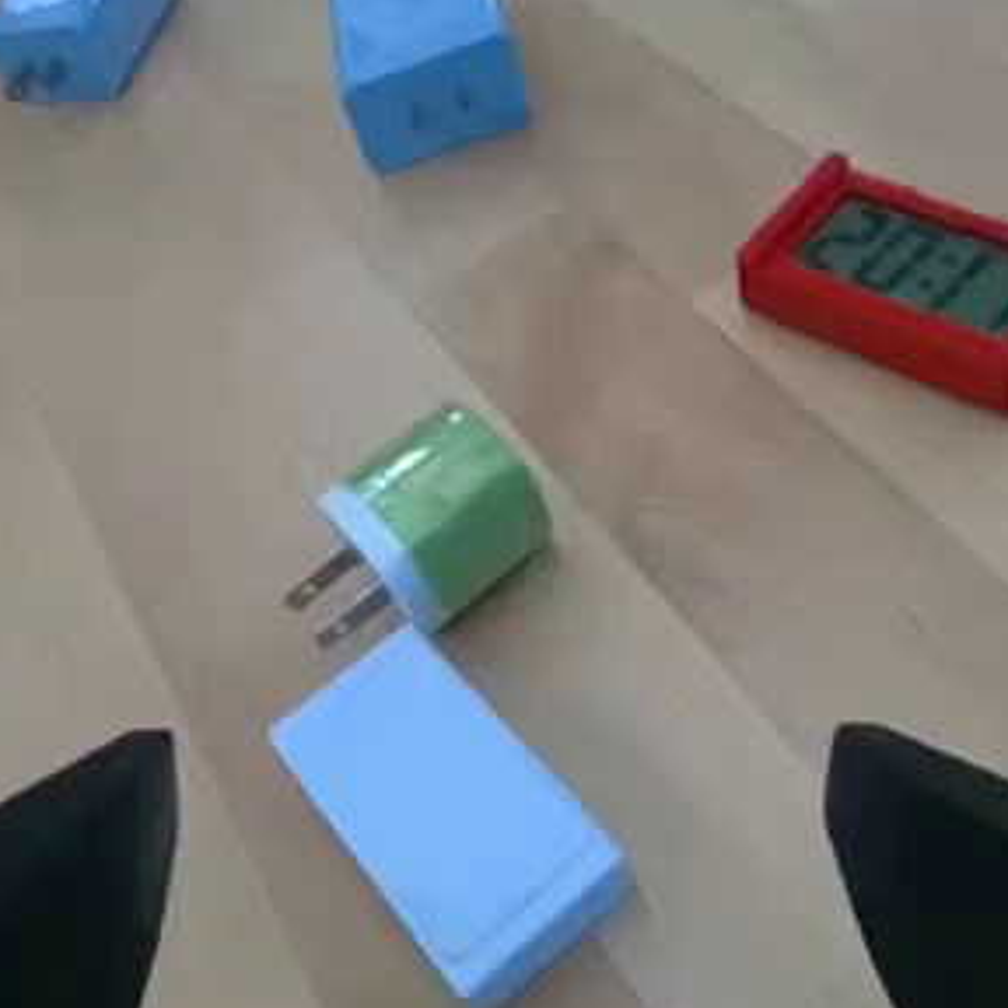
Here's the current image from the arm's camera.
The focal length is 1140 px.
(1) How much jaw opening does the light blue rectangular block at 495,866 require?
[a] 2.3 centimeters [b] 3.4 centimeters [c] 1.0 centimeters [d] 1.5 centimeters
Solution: b
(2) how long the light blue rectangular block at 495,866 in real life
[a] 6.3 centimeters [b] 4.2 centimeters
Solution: a
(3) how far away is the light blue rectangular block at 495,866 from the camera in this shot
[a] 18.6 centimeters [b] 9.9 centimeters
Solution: a
